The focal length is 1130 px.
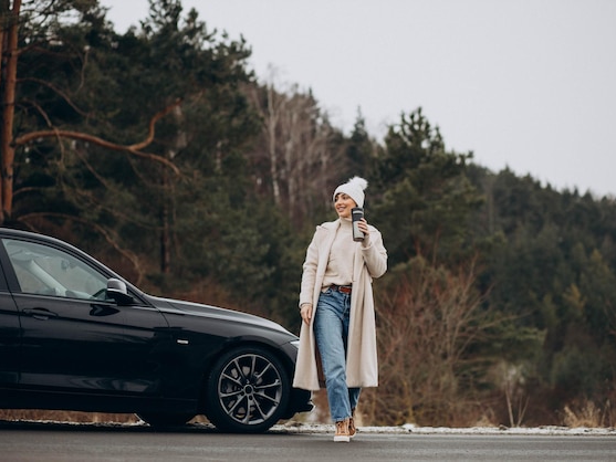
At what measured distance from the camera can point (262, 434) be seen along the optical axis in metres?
9.27

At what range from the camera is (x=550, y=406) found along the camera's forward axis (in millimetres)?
54889

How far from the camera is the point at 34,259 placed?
8.95 meters

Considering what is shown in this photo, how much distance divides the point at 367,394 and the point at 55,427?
19.7 m

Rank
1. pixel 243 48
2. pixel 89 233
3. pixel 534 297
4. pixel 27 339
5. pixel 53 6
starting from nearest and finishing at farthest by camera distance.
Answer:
pixel 27 339
pixel 53 6
pixel 89 233
pixel 243 48
pixel 534 297

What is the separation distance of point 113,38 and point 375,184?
20.4 metres

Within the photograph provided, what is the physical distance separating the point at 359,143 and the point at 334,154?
16.2 feet

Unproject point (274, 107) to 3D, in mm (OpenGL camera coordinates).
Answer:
(-2047, 7609, -69691)

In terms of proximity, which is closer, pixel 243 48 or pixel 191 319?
pixel 191 319

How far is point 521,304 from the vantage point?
2780 inches

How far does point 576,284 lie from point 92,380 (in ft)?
225

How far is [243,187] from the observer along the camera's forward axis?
152 feet

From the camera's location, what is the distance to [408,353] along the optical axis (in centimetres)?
3042

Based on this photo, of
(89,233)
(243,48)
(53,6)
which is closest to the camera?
(53,6)

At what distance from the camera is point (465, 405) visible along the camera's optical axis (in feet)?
100

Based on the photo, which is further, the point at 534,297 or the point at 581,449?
the point at 534,297

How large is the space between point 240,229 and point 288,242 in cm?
604

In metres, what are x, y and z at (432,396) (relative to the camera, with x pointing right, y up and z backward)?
(3.17, -4.19, -28.60)

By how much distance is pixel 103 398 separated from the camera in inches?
345

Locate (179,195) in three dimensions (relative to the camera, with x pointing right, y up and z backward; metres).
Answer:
(-4.06, 1.14, -35.79)

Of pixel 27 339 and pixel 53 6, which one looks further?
pixel 53 6

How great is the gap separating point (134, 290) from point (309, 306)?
143cm

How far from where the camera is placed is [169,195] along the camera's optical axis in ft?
118
